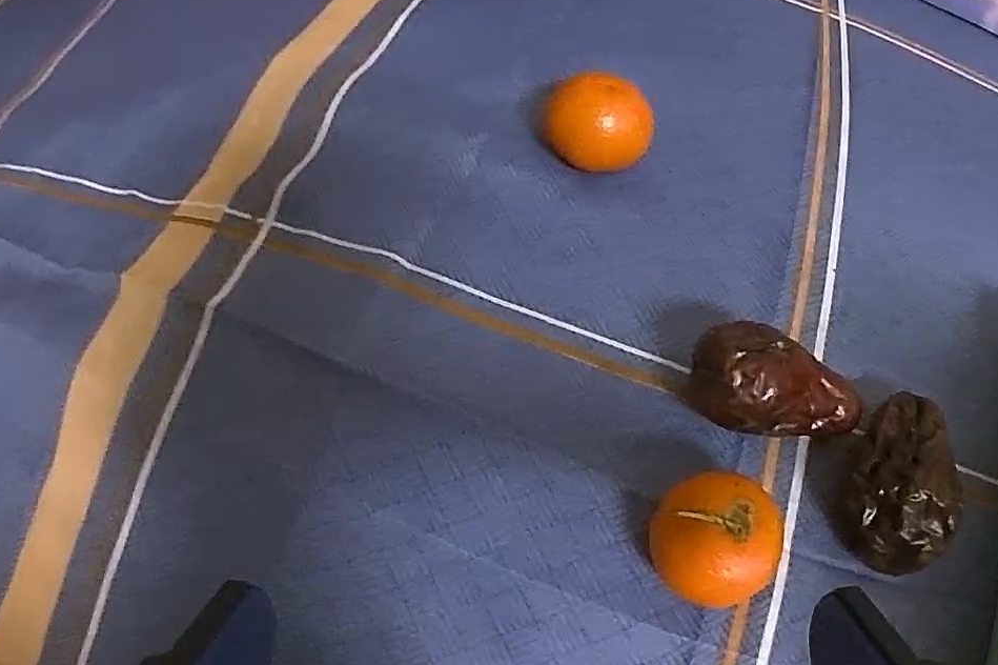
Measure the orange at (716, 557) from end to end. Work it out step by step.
True size ≈ 3.4 cm
Edge pixels: (716, 471), (716, 606)
Apparent size = 606 - 471 = 135 px
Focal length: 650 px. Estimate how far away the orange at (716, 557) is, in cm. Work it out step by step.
Distance from the camera = focal length * true size / apparent size = 650 * 3.4 / 135 = 16.4 cm
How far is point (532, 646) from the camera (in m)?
0.166
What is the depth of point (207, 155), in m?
0.231
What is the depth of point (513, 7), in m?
0.260
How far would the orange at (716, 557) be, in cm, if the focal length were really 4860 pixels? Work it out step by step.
Distance from the camera = focal length * true size / apparent size = 4860 * 3.4 / 135 = 122.4 cm
